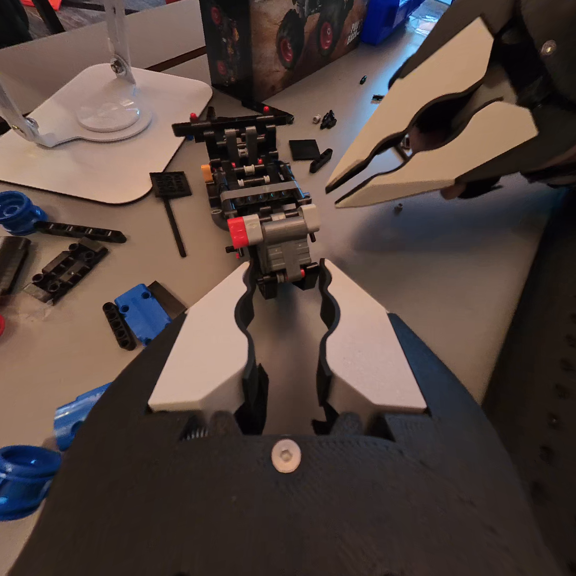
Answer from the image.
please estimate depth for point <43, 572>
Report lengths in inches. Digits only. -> 1.5
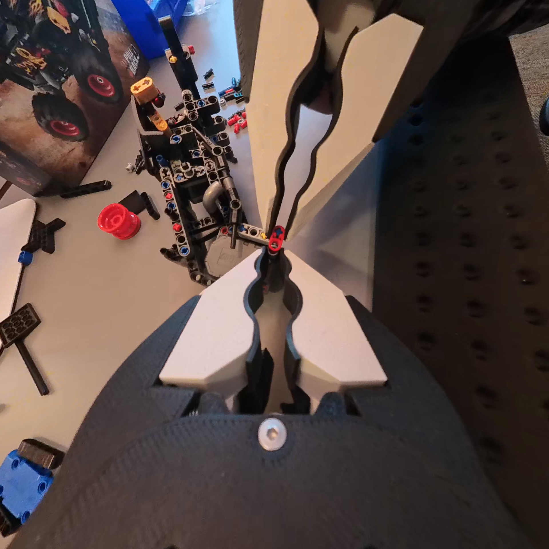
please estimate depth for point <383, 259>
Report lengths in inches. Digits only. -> 6.1
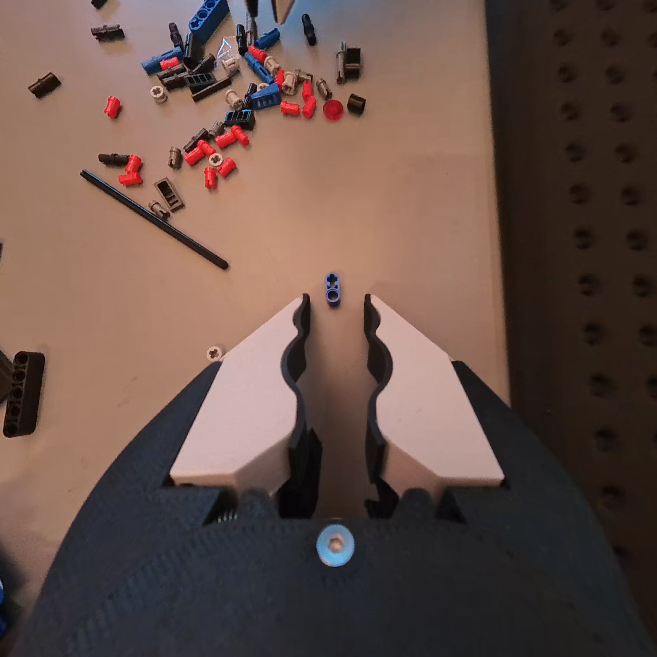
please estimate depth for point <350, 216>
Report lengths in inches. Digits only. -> 6.4
